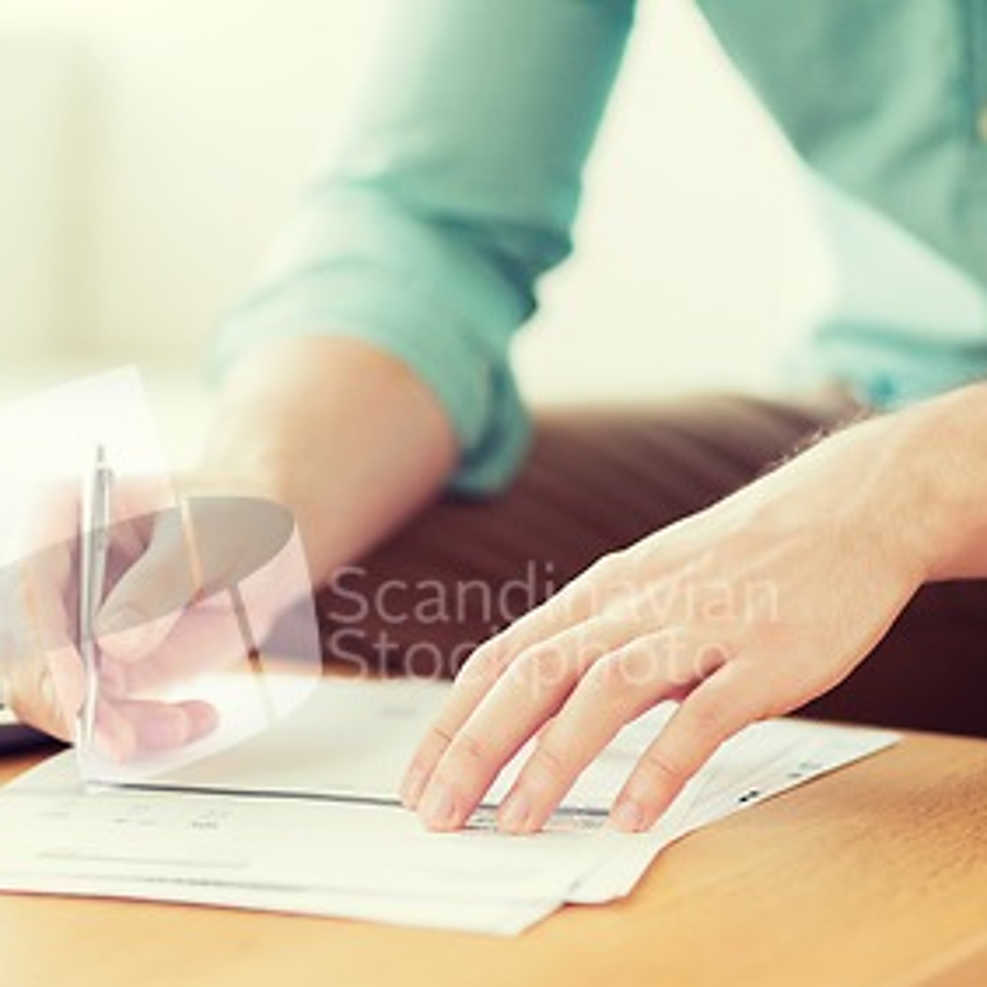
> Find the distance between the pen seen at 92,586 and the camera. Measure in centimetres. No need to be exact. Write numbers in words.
One hundred forty-five centimetres
